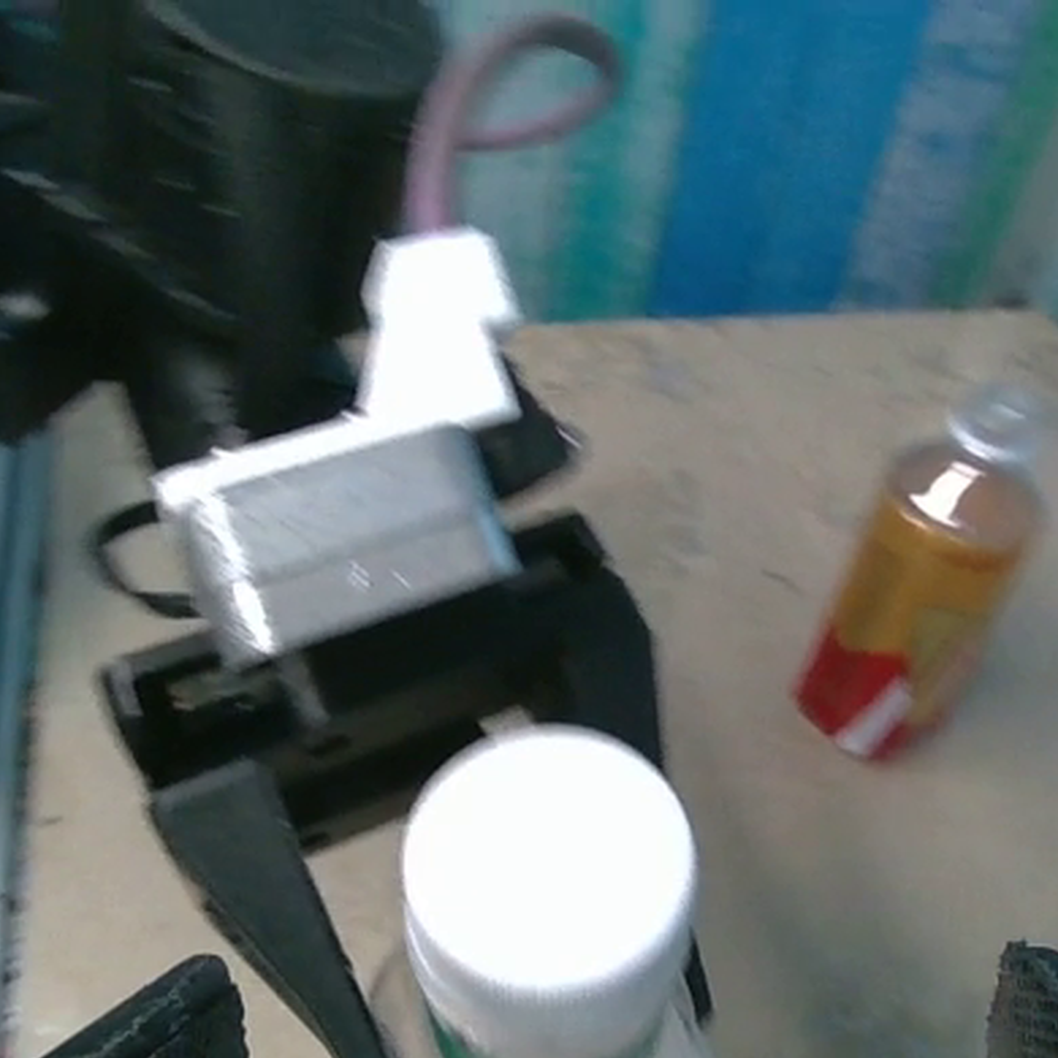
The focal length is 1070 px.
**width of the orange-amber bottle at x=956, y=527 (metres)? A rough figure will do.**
A gripper closing on the orange-amber bottle at x=956, y=527 needs an opening of about 0.06 m.

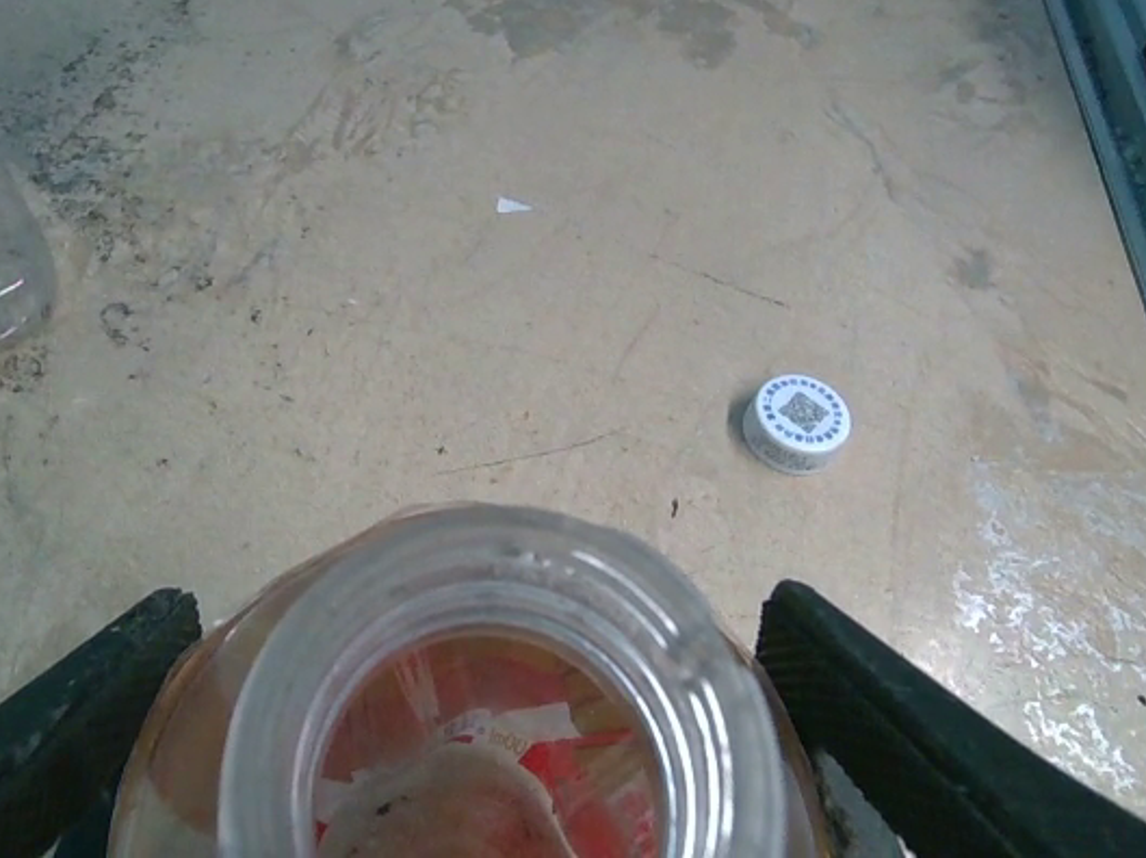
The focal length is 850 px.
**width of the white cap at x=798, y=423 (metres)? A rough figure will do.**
A gripper closing on the white cap at x=798, y=423 needs an opening of about 0.03 m.

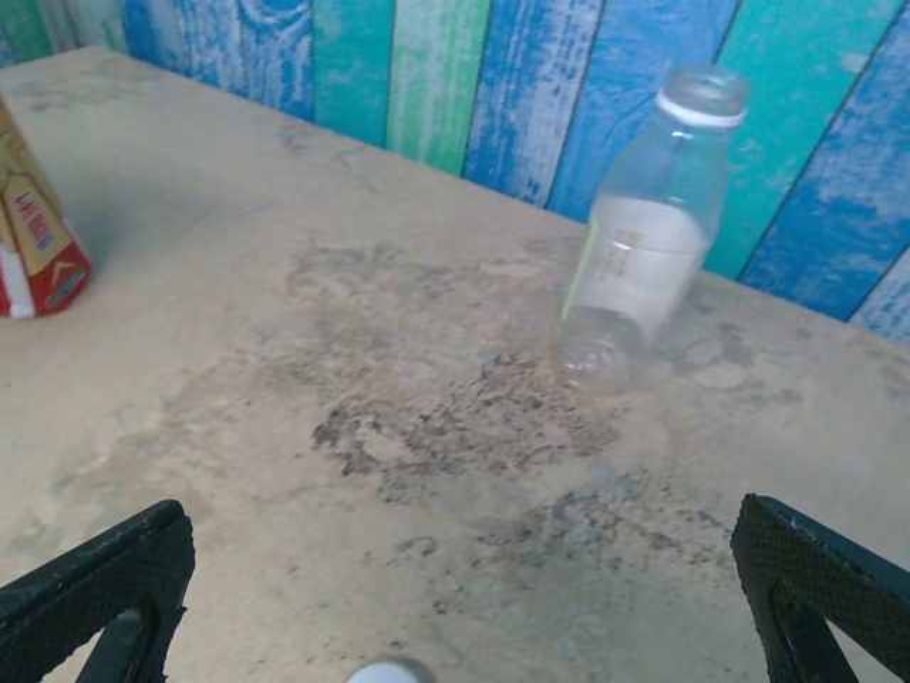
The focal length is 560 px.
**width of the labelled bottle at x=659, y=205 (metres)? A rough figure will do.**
A gripper closing on the labelled bottle at x=659, y=205 needs an opening of about 0.07 m.

